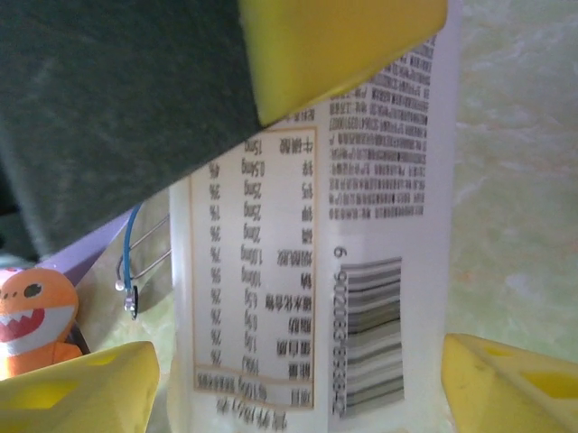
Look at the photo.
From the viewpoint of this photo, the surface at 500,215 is 13 in away.
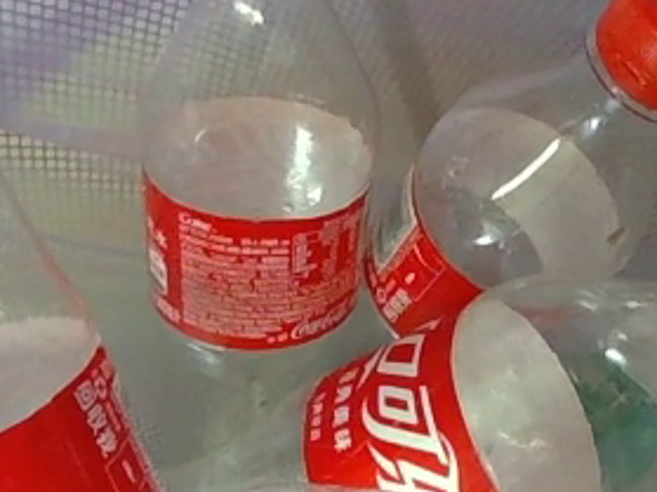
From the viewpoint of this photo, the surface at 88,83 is 10 in away.
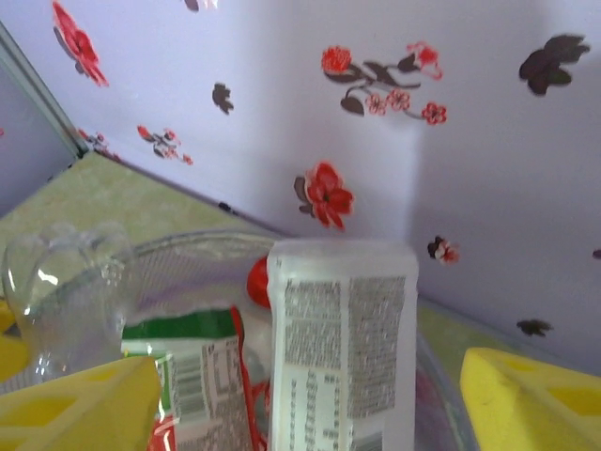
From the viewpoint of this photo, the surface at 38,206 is 26 in away.
